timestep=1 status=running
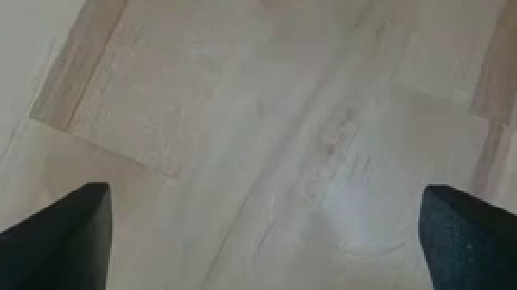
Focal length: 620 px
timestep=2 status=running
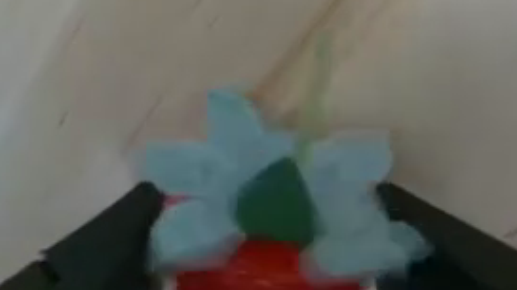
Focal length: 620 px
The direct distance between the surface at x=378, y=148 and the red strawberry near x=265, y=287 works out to 32 mm.
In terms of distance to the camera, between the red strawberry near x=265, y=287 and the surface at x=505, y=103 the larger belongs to the surface at x=505, y=103.
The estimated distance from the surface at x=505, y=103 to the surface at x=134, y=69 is 63 mm.
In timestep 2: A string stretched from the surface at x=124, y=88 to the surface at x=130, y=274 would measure 36 mm.
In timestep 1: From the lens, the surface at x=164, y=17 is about 173 mm away.
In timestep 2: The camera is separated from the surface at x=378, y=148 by 104 mm.
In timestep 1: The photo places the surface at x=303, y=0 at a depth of 177 mm.
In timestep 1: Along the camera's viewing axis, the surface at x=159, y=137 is 167 mm out.
